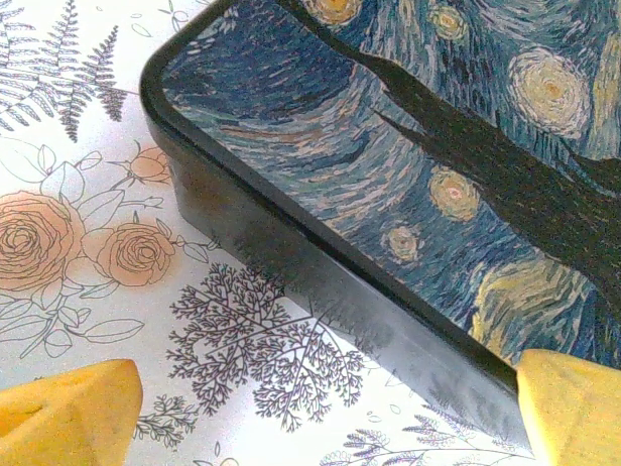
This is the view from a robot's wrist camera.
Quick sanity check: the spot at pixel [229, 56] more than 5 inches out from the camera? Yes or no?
no
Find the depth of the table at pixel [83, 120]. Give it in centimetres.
16.8 centimetres
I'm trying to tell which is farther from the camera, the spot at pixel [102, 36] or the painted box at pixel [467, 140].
the spot at pixel [102, 36]
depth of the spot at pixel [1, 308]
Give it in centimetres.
14.3 centimetres
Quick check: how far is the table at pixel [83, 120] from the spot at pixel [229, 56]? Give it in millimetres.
105 millimetres
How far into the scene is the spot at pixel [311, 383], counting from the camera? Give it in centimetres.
16.4 centimetres
